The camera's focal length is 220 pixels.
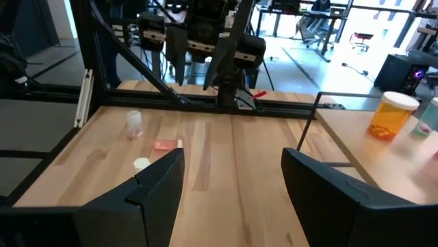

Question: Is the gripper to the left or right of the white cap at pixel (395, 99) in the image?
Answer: left

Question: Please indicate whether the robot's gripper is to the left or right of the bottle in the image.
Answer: left

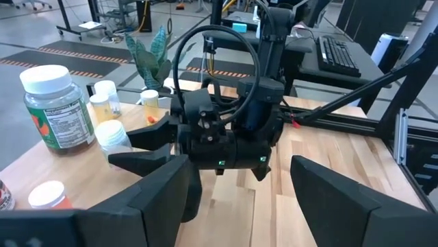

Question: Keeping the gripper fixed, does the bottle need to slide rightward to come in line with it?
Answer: yes

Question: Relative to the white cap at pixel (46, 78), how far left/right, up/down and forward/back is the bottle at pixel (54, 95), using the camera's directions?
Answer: right by 3 mm / down by 18 mm / forward by 8 mm

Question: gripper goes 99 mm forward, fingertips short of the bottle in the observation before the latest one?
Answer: yes

